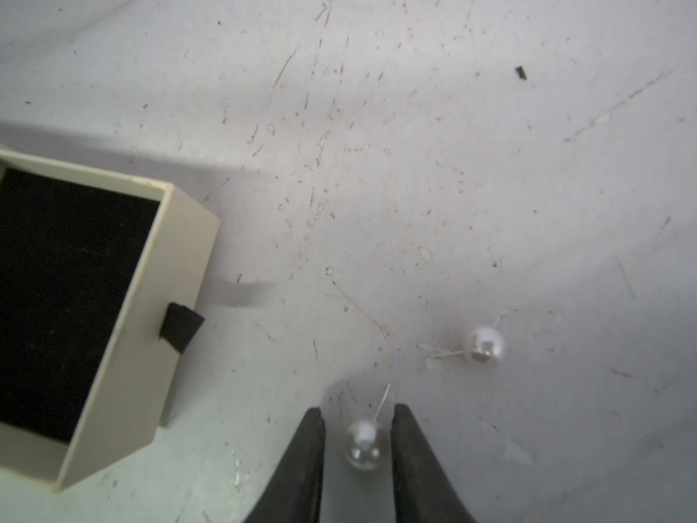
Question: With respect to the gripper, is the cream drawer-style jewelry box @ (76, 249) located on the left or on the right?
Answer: Left

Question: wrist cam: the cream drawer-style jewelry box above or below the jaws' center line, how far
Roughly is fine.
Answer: 5 centimeters up

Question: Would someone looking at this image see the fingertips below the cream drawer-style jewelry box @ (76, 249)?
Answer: Yes

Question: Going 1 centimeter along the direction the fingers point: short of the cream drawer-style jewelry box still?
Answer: Yes

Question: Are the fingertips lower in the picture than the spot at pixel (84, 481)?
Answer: No

